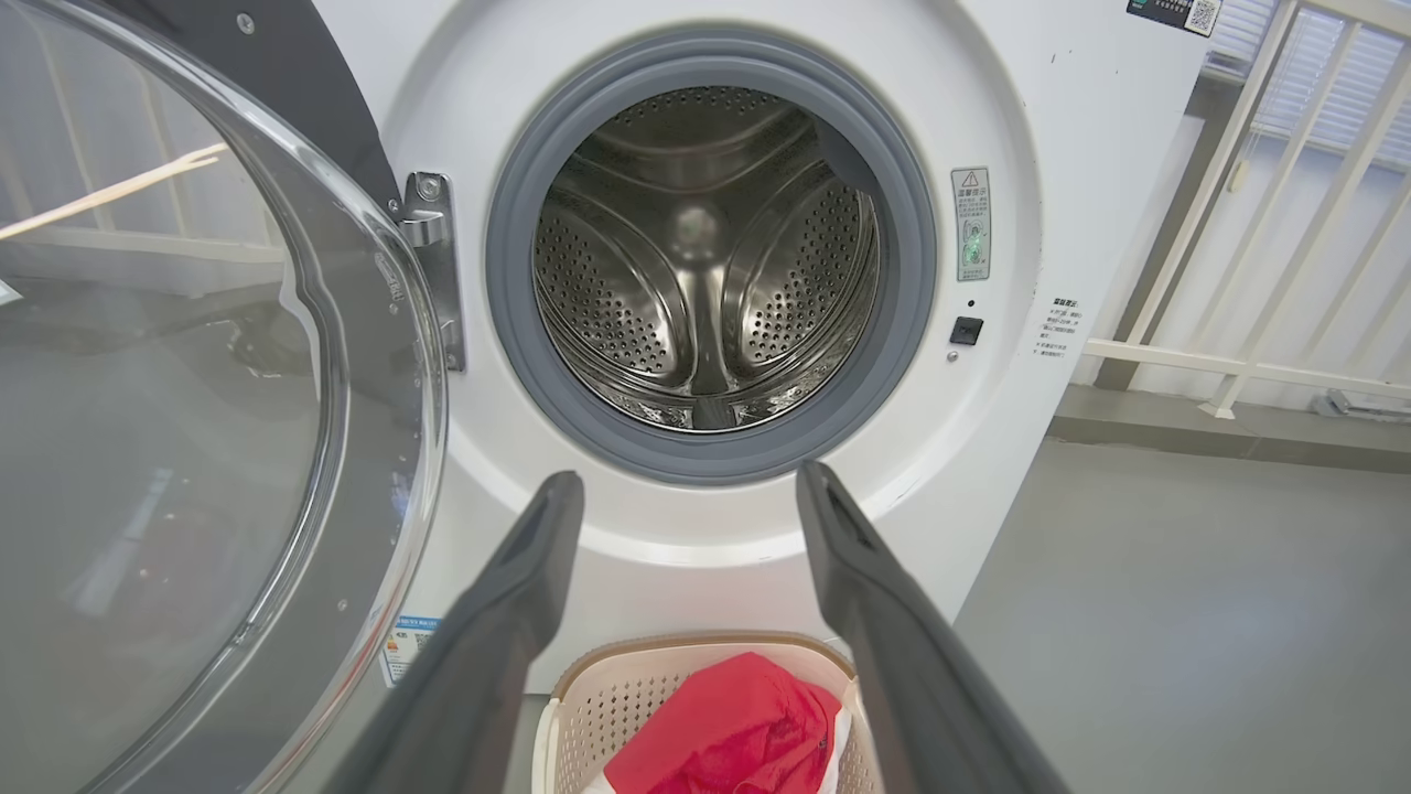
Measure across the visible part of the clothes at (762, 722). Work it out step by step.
Real size ≈ 15.2 cm
Edge pixels: (646, 722), (836, 722)
Size in the image = 836 - 646 = 190 px
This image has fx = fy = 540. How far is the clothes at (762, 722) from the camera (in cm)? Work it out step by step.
Distance = focal length * real size / size in the image = 540 * 15.2 / 190 = 43.2 cm
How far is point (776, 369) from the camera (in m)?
0.719
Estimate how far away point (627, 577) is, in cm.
46.8
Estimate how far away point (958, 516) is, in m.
0.461
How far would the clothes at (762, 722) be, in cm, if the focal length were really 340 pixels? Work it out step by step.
Distance = focal length * real size / size in the image = 340 * 15.2 / 190 = 27.2 cm
